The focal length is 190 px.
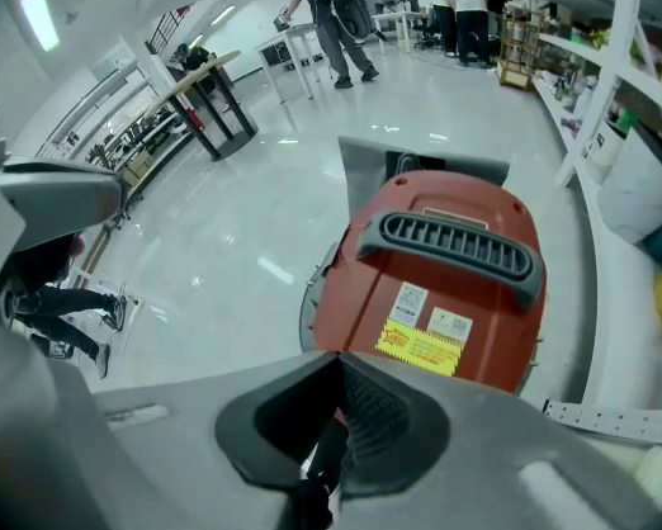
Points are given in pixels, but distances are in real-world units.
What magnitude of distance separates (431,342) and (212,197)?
152.8 cm

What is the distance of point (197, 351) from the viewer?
0.680 m

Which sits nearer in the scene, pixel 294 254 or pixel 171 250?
pixel 294 254

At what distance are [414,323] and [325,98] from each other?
2226mm

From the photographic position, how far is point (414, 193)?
0.167 m

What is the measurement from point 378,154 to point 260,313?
2.067 feet

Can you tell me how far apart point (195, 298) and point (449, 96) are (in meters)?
2.112

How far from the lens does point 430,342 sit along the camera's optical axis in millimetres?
122

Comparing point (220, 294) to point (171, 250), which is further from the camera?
point (171, 250)

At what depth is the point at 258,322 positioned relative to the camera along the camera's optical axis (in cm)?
65.8

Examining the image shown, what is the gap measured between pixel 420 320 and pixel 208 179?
1.856 meters

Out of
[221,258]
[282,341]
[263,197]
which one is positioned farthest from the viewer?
[263,197]

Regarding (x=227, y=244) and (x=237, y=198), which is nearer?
(x=227, y=244)

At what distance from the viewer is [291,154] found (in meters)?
1.144

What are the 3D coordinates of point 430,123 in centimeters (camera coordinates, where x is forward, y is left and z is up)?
(90.4, -58.7, 84.5)

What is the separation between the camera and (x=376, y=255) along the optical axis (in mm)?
157

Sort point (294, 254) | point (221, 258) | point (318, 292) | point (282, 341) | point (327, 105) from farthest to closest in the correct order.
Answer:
point (327, 105), point (221, 258), point (294, 254), point (282, 341), point (318, 292)

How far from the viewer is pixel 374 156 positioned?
267 mm

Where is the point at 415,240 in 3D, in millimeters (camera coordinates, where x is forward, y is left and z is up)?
(118, -55, 16)

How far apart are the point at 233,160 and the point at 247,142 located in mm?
274

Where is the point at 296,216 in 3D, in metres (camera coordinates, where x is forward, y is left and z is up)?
(0.845, 0.158, 0.219)

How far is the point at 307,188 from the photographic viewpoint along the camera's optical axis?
915 mm

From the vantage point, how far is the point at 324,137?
1128mm
